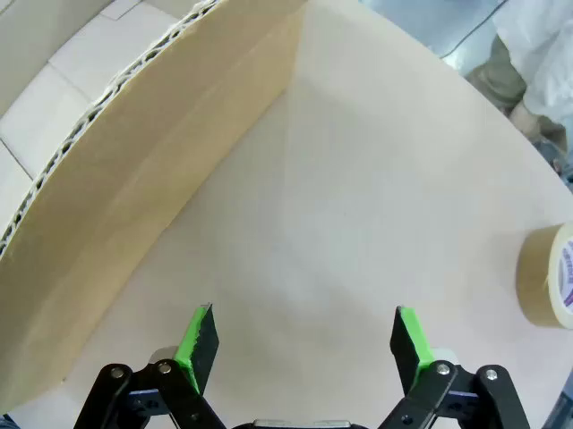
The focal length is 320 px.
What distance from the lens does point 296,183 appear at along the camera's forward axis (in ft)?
0.869

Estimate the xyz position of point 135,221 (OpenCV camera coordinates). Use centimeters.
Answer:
(-9.2, -0.1, 18.3)

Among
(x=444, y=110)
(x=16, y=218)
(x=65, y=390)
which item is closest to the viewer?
(x=16, y=218)

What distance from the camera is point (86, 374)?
0.218 metres

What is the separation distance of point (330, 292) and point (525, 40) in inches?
30.10

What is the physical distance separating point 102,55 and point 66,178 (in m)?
0.250

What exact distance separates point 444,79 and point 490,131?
76 millimetres

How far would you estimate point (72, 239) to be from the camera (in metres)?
0.128

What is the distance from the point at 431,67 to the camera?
30.2cm

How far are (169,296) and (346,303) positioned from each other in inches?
5.56

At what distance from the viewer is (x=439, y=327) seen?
25.8 centimetres

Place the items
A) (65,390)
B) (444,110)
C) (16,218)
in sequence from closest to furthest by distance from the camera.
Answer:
(16,218), (65,390), (444,110)

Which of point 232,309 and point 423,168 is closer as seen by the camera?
point 232,309

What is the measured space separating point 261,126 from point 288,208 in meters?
0.076

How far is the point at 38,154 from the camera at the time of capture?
0.243 meters

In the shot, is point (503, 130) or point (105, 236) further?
point (503, 130)

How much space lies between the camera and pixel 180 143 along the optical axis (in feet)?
0.565

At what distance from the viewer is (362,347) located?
0.249 metres

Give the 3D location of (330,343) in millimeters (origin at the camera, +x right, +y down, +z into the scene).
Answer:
(35, 98, 247)

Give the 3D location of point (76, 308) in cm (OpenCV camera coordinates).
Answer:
(-13.4, 5.5, 17.1)

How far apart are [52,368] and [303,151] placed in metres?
0.272

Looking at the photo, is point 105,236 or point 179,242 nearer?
point 105,236

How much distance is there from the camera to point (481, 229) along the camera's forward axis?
0.278 m
